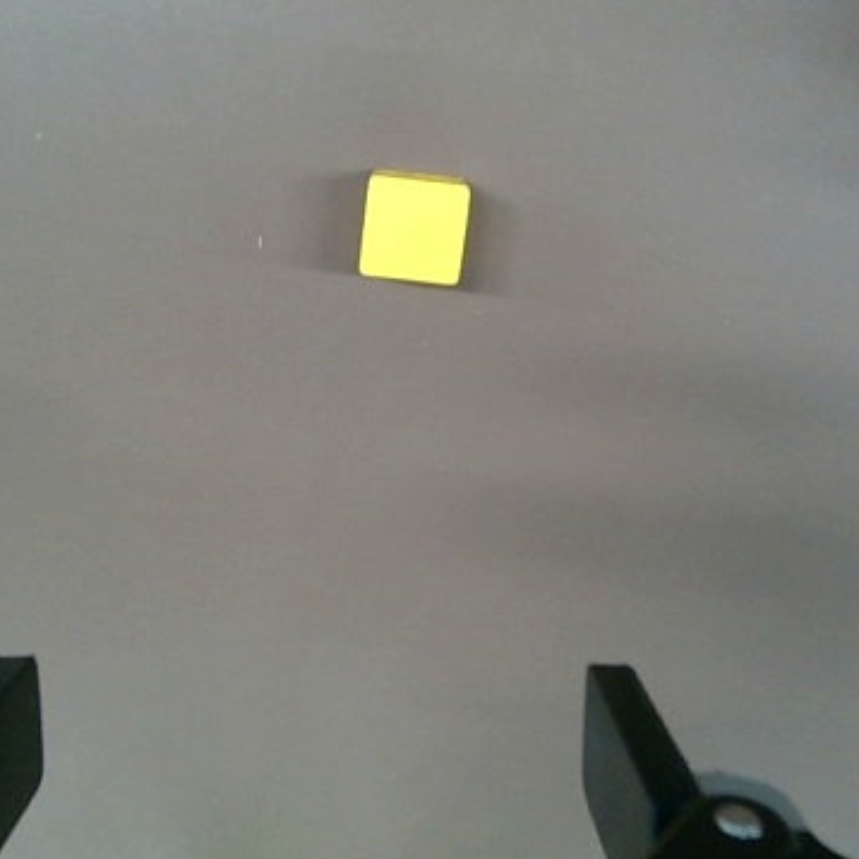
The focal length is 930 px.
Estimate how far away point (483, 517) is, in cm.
54.6
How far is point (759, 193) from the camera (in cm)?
49.4
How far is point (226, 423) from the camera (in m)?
0.54
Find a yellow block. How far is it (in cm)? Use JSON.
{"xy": [416, 212], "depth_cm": 45.5}
